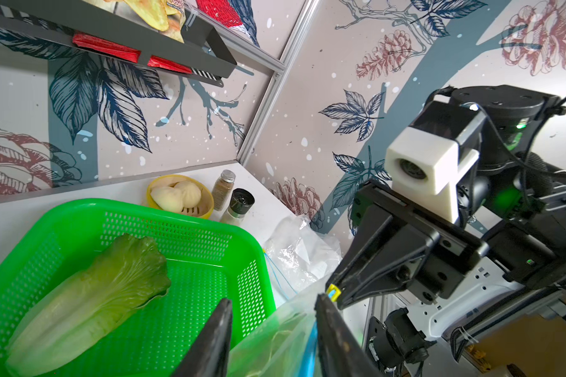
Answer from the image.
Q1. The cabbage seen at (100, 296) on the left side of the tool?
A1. Yes.

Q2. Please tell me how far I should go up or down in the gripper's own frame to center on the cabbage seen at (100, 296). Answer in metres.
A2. 0.158 m down.

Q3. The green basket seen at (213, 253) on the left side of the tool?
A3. Yes.

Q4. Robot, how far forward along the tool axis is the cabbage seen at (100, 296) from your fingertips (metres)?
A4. 0.122 m.

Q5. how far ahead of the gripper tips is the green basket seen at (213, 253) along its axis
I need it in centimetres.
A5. 30.9 cm.

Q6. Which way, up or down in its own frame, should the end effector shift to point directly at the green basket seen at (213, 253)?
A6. Down.

